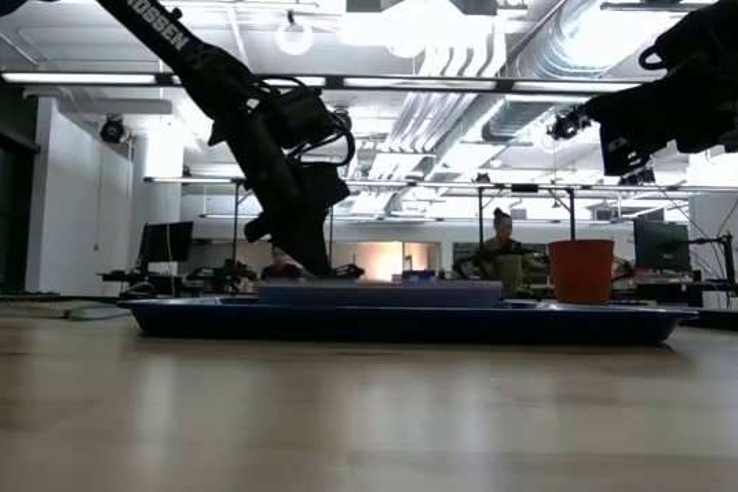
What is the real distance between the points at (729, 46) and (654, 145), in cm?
8.6
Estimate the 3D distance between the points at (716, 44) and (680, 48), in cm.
2.9
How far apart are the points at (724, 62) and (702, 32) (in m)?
0.034
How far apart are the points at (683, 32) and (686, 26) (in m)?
0.005
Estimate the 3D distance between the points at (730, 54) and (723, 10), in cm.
3.7
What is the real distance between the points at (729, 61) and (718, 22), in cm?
3.6
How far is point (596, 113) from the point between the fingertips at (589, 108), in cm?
0.8
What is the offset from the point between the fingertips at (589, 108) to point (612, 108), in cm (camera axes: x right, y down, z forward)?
1.3, 0.2, -0.8
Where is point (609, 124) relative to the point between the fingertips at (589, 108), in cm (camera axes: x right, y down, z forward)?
1.7, 1.3, 0.3
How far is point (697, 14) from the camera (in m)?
0.357
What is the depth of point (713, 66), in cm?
35.4
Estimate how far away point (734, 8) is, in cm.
33.9
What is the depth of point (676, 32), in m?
0.379
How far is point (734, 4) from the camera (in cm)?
33.9
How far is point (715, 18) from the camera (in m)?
0.353
